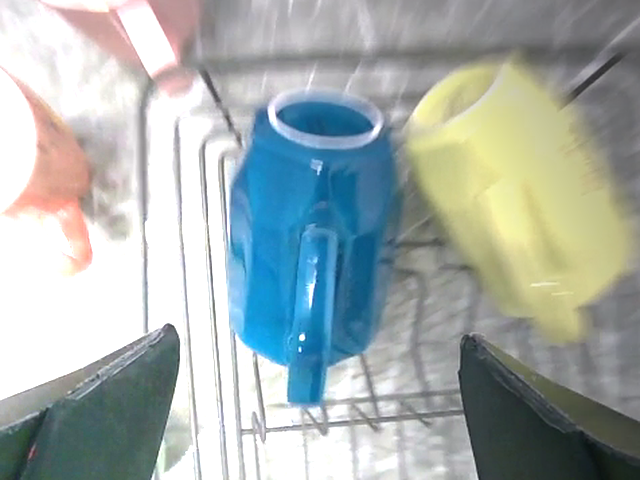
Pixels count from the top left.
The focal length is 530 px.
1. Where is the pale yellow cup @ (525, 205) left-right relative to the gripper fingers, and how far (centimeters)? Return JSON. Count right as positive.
{"right_cm": 8.6}
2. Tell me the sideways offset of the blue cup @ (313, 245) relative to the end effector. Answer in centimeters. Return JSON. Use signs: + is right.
{"right_cm": -0.5}
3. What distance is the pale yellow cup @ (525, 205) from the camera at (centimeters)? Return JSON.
{"result_cm": 23.0}
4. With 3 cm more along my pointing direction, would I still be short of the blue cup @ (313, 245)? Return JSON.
{"result": true}
